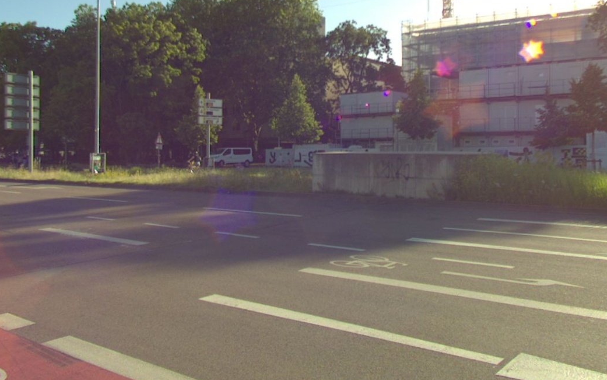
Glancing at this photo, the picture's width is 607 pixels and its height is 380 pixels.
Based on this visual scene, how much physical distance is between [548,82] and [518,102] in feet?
9.18

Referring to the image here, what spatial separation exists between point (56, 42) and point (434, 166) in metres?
69.4

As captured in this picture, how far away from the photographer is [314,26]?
78.1 m

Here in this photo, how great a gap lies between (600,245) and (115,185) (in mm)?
16893

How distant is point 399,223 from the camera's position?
1043cm

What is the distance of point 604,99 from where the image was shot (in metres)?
26.5

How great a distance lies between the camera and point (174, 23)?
64.1 m

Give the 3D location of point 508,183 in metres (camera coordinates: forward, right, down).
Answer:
(13.11, 4.52, -0.16)

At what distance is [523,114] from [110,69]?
3996 cm

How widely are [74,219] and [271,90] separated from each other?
58.9 m

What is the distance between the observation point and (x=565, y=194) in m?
12.1

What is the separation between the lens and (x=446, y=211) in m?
12.2

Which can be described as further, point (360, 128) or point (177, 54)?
point (360, 128)

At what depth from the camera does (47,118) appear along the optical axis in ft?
177

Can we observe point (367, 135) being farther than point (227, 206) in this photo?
Yes

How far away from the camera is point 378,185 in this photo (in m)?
14.8

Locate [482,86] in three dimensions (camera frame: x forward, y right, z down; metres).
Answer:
(50.34, 15.41, -8.71)

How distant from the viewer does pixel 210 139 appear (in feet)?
142

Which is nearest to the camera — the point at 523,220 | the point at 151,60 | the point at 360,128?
the point at 523,220

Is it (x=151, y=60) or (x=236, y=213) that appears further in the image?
(x=151, y=60)

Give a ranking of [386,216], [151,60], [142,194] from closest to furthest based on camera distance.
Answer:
1. [386,216]
2. [142,194]
3. [151,60]

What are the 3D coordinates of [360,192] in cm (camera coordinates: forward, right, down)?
(1499, 144, 6)

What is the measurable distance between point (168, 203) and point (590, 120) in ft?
65.2
